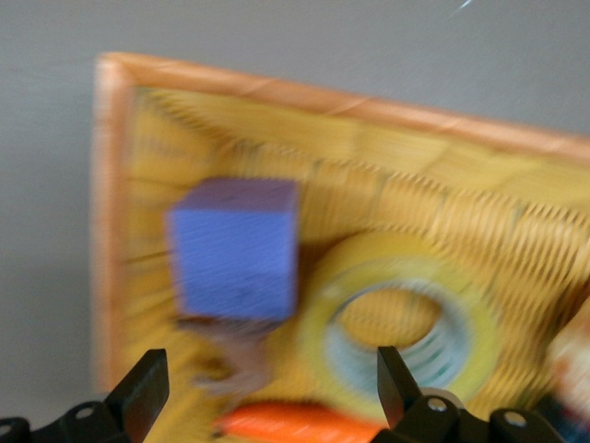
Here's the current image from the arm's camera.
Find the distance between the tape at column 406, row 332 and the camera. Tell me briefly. Estimated at 0.247 m.
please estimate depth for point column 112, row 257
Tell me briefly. Around 0.190 m.
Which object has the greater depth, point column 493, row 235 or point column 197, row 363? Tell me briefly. The more distant is point column 197, row 363.
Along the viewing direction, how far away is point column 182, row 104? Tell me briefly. Point column 182, row 104 sits about 0.176 m away.
